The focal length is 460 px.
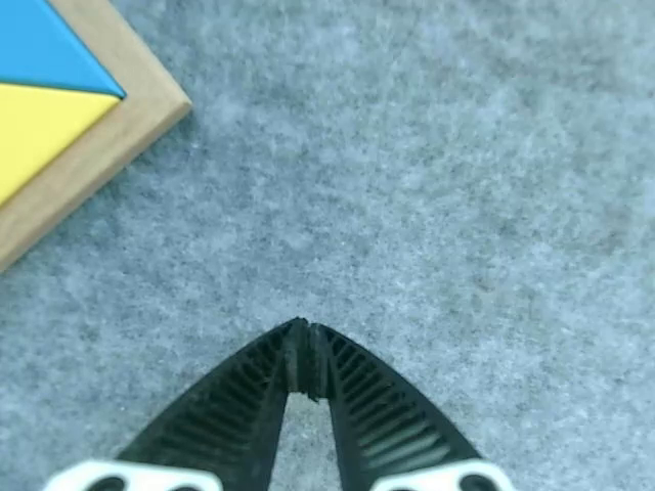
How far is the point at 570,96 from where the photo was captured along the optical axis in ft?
0.415

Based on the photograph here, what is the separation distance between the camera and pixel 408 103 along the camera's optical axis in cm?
12.5

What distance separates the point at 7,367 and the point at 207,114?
3.60 inches

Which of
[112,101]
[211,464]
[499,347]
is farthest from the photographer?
[499,347]

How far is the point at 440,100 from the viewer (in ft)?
0.410

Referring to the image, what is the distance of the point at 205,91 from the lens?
121 millimetres

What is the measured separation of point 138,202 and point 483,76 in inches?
3.90

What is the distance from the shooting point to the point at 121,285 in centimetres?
12.9

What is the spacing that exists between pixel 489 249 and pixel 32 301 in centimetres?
12.9

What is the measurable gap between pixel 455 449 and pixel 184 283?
8.3cm

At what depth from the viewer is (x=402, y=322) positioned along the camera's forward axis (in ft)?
0.441

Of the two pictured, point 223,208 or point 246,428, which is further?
point 223,208

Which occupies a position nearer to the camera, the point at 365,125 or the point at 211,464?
the point at 211,464

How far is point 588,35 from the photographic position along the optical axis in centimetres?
12.4

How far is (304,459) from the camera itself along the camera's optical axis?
0.139 metres

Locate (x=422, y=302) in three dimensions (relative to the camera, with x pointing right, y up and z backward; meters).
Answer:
(0.024, -0.016, -0.134)

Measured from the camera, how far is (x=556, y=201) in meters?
0.131

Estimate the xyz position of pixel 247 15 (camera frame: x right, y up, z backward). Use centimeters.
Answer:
(-2.4, 5.9, -11.9)

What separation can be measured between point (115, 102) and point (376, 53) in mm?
67

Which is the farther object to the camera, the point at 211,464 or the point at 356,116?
the point at 356,116

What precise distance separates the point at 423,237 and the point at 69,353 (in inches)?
4.14

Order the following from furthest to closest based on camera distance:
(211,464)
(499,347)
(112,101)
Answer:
(499,347), (112,101), (211,464)

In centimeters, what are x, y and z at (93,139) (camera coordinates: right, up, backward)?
(-6.1, 2.6, -11.4)
